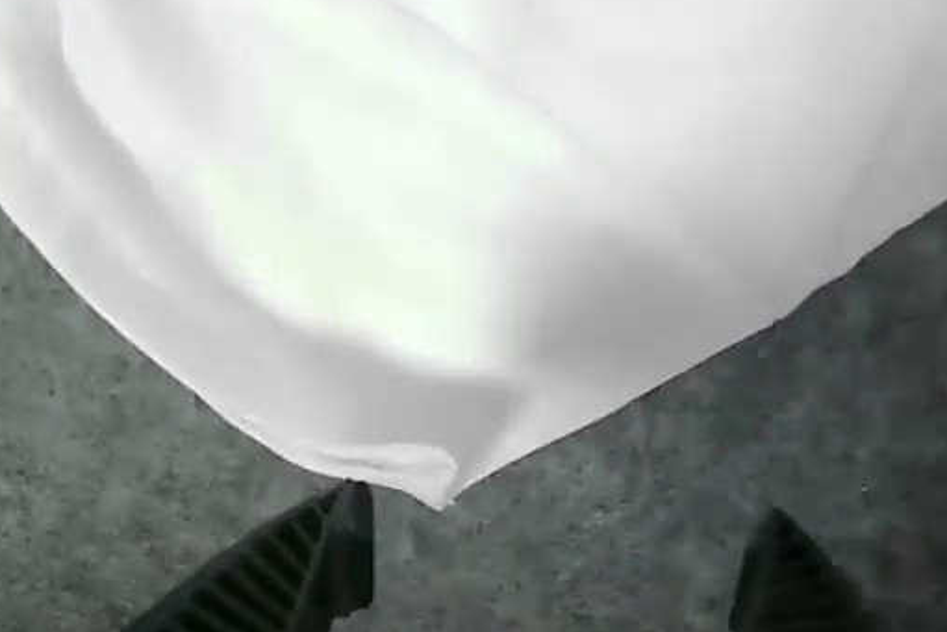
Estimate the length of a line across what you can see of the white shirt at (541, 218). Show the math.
Actual size ~ 16.7 cm
Edge pixels: (10, 218), (920, 218)
Size in pixels = 920 - 10 = 910 px
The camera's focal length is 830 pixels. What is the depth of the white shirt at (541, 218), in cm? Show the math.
Depth = focal length * actual size / size in pixels = 830 * 16.7 / 910 = 15.2 cm
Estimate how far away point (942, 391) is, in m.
0.168
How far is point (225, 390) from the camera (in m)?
0.172
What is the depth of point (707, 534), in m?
0.186
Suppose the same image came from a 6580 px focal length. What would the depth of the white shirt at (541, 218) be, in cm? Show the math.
Depth = focal length * actual size / size in pixels = 6580 * 16.7 / 910 = 120.8 cm
